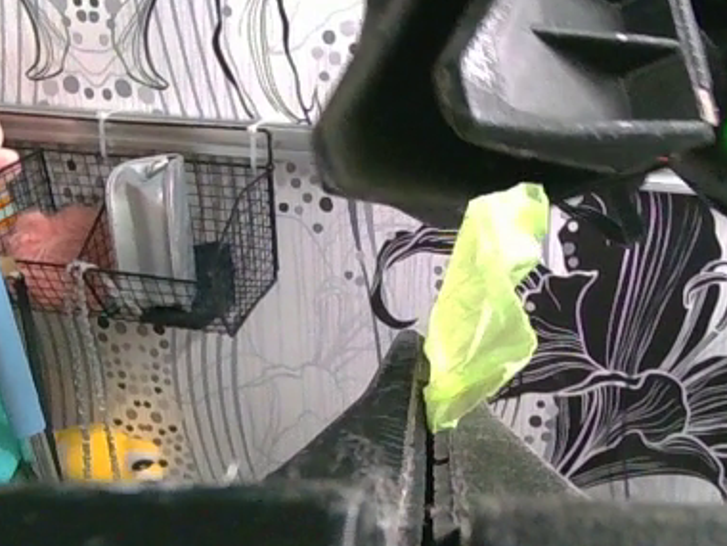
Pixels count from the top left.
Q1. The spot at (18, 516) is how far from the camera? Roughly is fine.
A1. That's 4 cm.

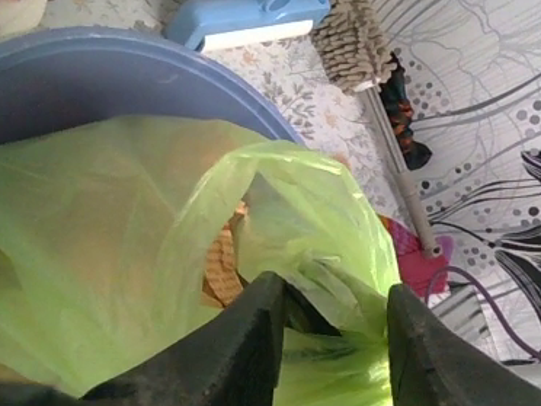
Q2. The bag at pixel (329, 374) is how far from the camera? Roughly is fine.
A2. That's 14 cm.

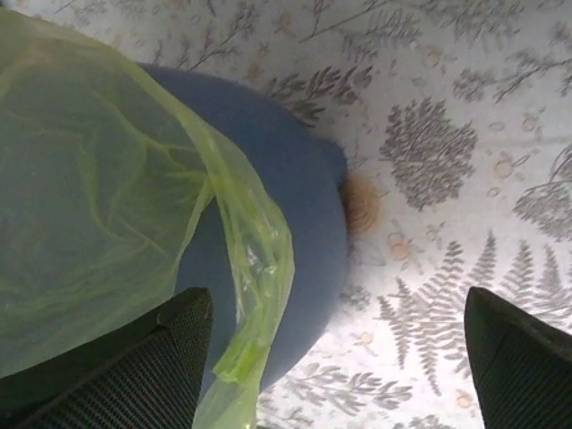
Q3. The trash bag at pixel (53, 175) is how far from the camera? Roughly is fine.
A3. That's 14 cm.

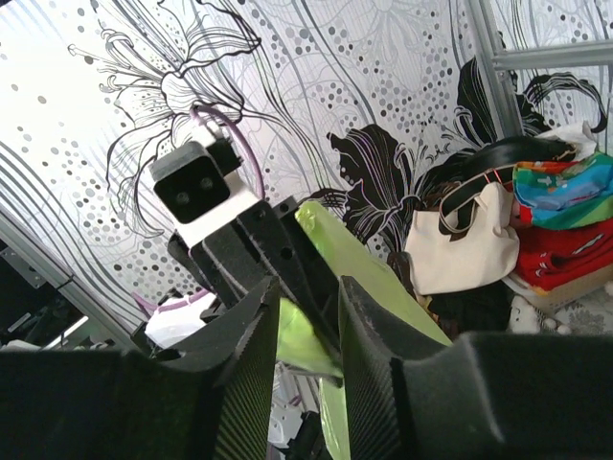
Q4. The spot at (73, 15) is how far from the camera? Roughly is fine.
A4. That's 63 cm.

